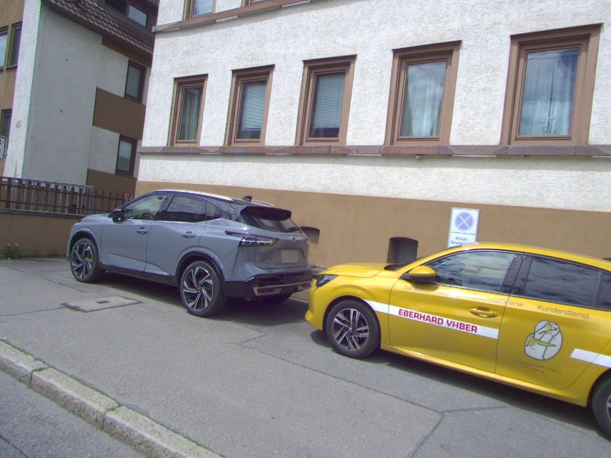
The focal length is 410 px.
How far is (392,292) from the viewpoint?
4.25 m

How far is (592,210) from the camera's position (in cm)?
538

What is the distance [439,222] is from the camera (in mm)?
6415

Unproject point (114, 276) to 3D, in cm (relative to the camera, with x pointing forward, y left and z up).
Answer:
(773, 350, -85)

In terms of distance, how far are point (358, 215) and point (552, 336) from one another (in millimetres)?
4008

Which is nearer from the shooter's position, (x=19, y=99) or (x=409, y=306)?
(x=409, y=306)

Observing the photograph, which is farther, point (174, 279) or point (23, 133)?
point (23, 133)

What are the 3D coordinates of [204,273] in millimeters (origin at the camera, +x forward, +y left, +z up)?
(5504, 1326, -567)

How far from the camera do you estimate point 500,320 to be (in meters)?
3.70

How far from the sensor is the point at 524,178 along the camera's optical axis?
584 cm

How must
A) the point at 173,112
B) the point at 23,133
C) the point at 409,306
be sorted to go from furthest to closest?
the point at 23,133 > the point at 173,112 > the point at 409,306

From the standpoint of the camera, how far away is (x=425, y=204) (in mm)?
6546

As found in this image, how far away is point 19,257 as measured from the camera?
8.53m

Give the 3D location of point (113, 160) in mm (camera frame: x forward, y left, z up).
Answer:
(16012, 7287, 2496)

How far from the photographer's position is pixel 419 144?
6790 millimetres

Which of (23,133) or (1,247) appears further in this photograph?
(23,133)

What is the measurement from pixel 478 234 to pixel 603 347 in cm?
294

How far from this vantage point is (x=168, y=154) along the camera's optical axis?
9892mm

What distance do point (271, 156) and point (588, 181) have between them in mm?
5324

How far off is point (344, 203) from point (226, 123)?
3368 millimetres

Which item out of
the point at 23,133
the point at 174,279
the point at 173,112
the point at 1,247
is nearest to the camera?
the point at 174,279

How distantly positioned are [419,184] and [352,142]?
1.45 meters

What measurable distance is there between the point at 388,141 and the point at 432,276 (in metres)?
3.54
